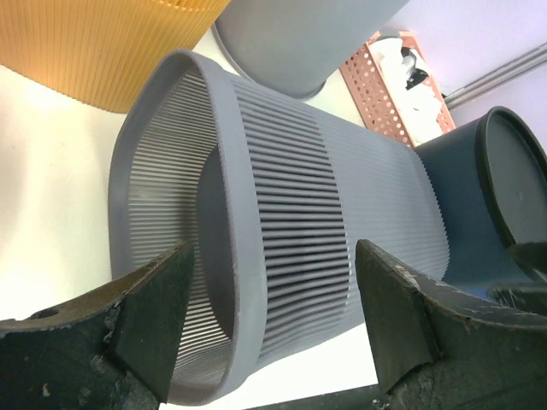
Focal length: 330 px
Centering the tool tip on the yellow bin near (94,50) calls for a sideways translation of seventeen centimetres left.
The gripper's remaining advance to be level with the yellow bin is twenty-three centimetres.
